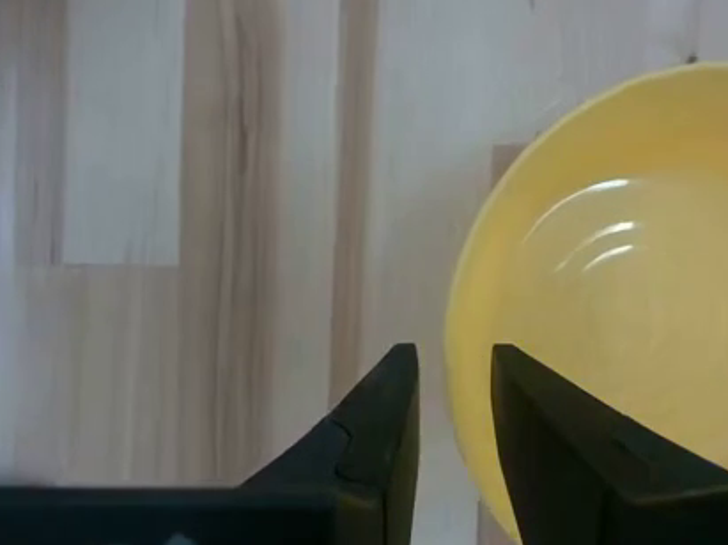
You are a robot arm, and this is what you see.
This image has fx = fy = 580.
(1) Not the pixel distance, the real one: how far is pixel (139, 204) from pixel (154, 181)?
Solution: 0.008 m.
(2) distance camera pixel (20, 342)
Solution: 0.168 m.
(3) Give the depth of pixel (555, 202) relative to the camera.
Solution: 0.151 m.
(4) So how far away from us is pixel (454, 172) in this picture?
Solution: 0.159 m.
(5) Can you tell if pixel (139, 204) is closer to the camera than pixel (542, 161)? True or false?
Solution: False.
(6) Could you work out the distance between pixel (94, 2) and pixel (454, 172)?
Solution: 0.110 m.
